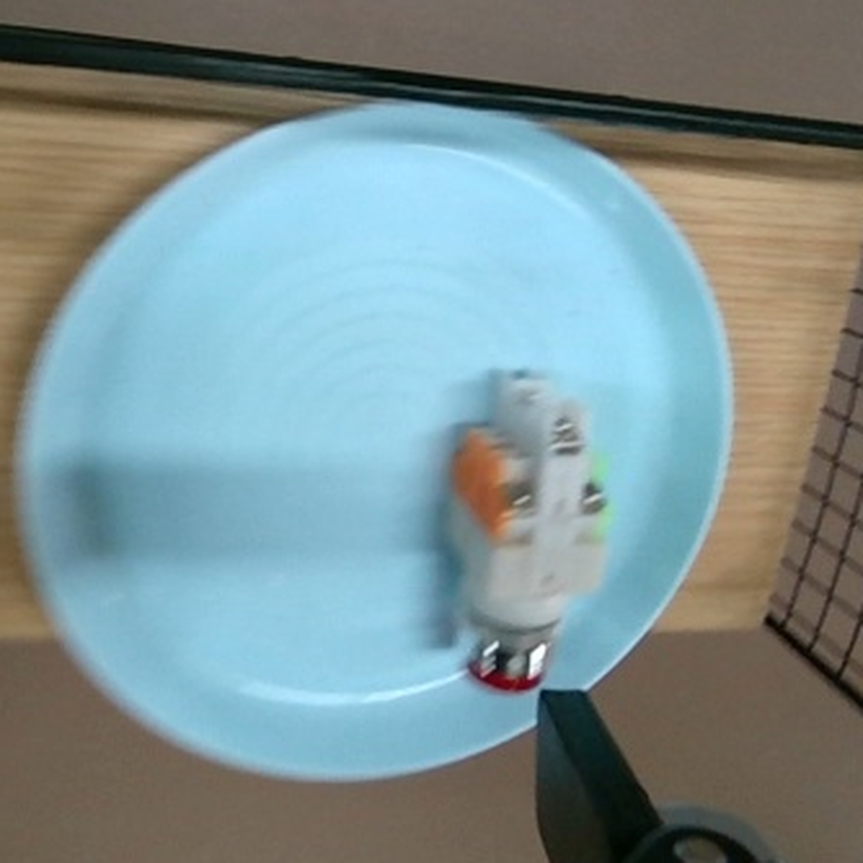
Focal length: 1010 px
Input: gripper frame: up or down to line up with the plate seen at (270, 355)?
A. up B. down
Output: A
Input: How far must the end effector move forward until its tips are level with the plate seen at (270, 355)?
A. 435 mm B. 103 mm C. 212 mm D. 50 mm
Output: B
